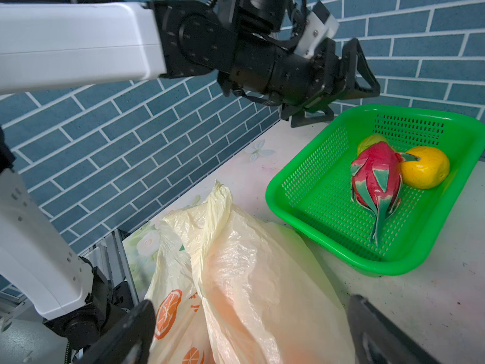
how much left or right till im lined up with the orange at column 424, row 173
Answer: 33.0 centimeters to the right, approximately.
At what distance from the camera does the orange at column 424, row 173 appear?
Answer: That's 37.9 centimeters.
Which side of the fingers is the green basket at column 309, row 190 on, and how far over?
Answer: Best guess: 15.1 centimeters to the right.
Report the depth value at the green basket at column 309, row 190.
Answer: That's 49.2 centimeters.
